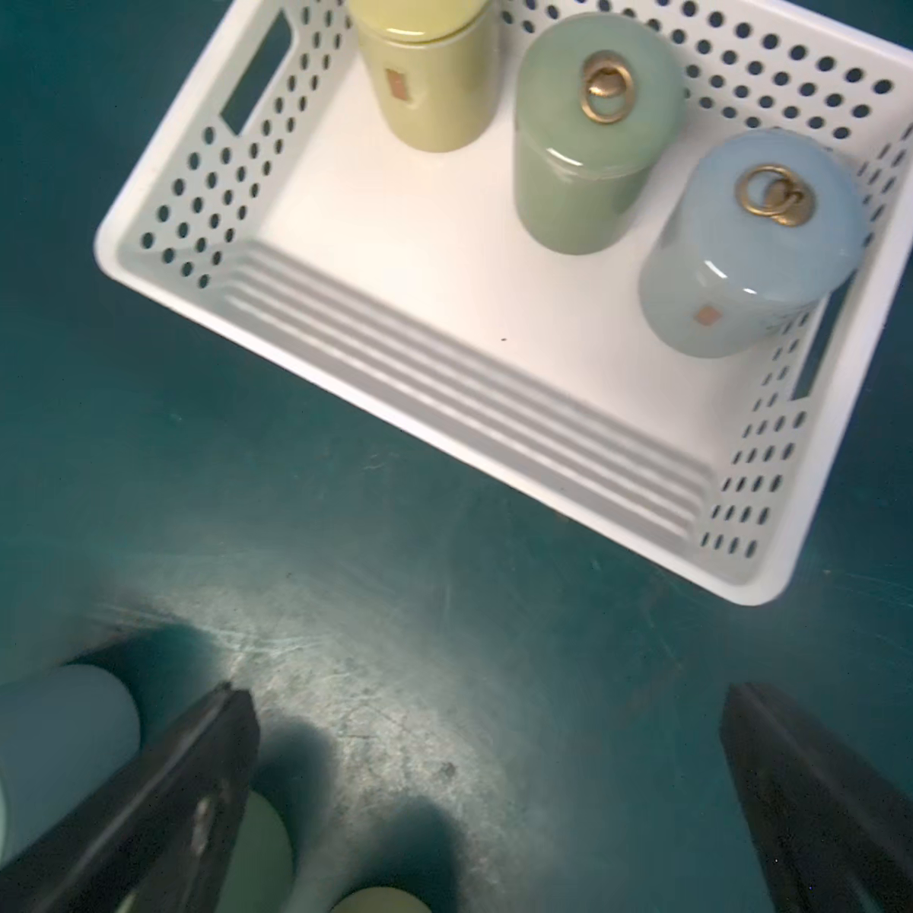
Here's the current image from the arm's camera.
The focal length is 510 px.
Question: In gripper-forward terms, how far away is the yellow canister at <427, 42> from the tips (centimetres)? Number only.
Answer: 24.2

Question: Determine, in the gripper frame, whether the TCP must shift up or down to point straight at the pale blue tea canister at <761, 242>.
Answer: up

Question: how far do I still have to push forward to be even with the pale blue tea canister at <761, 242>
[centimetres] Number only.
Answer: 17.7

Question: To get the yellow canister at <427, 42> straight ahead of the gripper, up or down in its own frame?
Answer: up

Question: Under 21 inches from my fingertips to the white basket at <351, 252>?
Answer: yes

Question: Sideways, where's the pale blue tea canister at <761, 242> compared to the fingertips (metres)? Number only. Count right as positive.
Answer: 0.118

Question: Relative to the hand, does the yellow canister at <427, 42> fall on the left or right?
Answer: left

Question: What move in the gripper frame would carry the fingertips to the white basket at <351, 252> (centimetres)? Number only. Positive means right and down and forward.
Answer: [-8.8, -4.0, 27.5]

